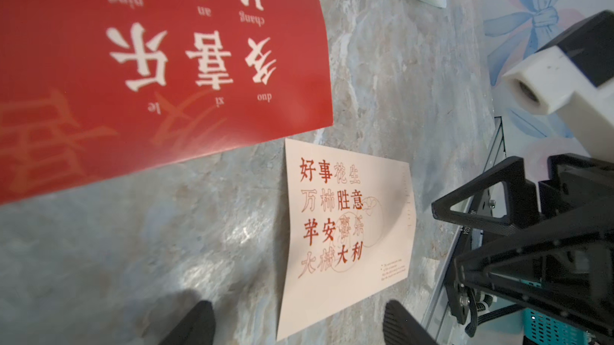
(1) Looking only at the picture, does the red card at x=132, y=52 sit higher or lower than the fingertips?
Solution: higher
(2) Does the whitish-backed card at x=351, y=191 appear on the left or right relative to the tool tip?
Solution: right
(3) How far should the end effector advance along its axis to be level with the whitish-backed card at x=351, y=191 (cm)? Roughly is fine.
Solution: 8 cm
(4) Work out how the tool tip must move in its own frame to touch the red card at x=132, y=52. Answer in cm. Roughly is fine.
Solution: left by 5 cm, then up by 8 cm, then forward by 3 cm
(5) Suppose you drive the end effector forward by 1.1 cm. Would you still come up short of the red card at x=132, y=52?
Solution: yes
